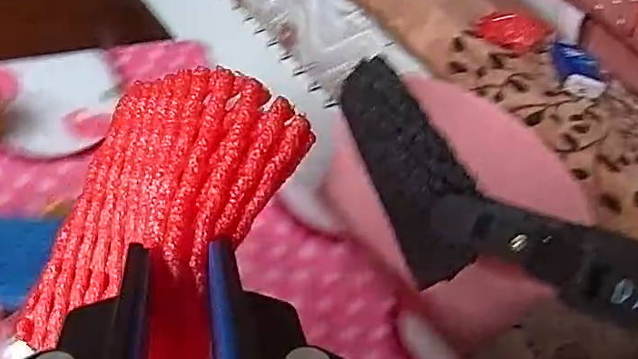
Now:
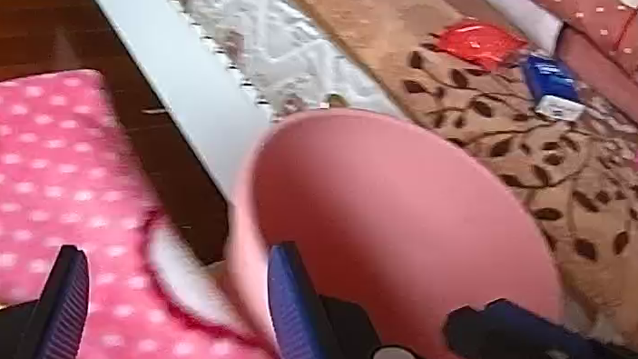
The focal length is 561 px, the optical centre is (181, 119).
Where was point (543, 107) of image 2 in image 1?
[569, 85]
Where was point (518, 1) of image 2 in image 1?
out of view
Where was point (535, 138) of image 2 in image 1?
[564, 111]
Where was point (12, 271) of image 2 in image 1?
hidden
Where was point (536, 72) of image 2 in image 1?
[562, 55]
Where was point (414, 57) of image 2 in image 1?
[456, 43]
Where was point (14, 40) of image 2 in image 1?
[66, 36]
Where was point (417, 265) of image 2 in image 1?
hidden
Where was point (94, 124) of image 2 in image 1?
hidden
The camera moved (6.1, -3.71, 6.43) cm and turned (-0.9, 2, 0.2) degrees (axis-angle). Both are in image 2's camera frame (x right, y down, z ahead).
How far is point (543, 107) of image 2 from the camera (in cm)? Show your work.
Same point in image 1: (569, 85)
Lens distortion: too large to triangulate
Estimated depth: about 48.5 cm
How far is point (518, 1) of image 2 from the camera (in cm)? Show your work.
Same point in image 1: out of view, so can't triangulate
Estimated depth: about 63.1 cm
